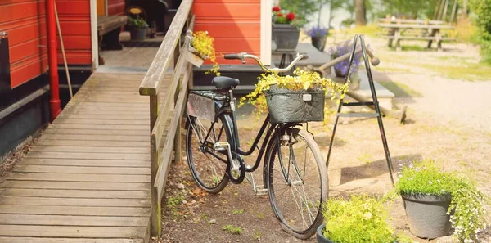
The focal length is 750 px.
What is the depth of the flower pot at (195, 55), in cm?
740.2
